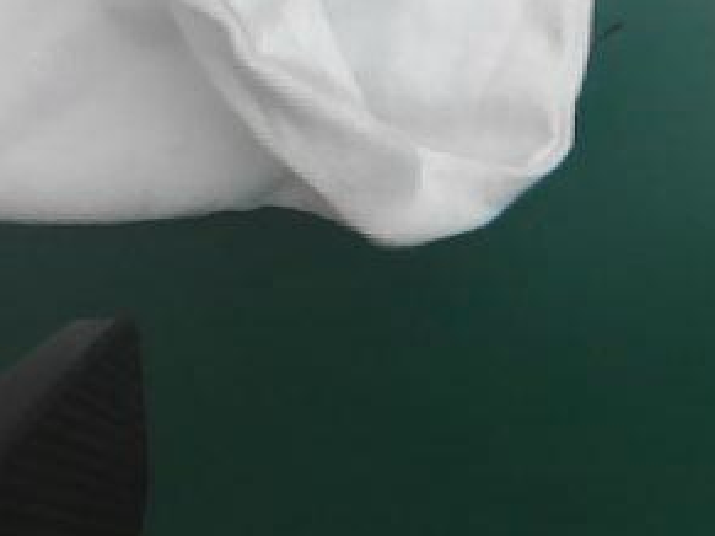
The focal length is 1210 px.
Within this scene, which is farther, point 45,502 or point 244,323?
point 244,323

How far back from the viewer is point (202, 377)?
201 mm

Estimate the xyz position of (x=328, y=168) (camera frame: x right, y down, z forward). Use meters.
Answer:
(-0.004, -0.015, 0.181)

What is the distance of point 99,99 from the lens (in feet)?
0.598

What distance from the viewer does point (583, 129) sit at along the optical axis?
0.186m

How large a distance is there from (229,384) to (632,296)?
6.6 cm

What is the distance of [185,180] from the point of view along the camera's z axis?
0.613 ft

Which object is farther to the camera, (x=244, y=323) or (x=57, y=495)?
(x=244, y=323)

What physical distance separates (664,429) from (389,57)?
79 mm

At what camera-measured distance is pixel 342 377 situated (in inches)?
7.93

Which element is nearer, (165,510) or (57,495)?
(57,495)

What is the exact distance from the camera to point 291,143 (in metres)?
0.178

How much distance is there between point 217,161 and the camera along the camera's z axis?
7.31 inches

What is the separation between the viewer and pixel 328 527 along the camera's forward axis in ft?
0.694

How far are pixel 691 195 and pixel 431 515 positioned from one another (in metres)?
0.069

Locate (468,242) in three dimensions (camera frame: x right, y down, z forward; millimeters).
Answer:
(17, -4, 193)

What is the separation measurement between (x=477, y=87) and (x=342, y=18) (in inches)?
0.90

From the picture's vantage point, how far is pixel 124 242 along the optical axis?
0.633ft

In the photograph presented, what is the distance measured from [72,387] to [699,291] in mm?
119

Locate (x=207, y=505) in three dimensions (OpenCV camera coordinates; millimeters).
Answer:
(-24, 38, 210)
